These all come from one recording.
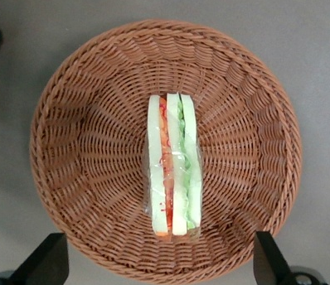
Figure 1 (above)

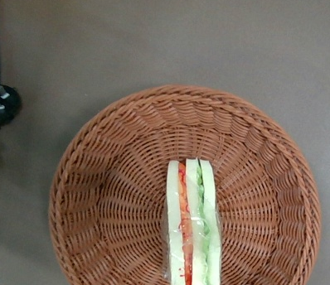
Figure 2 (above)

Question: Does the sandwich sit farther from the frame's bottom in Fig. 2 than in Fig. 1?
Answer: no

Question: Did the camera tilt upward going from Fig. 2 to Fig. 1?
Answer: no

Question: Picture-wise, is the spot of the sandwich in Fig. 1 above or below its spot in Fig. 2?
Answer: above

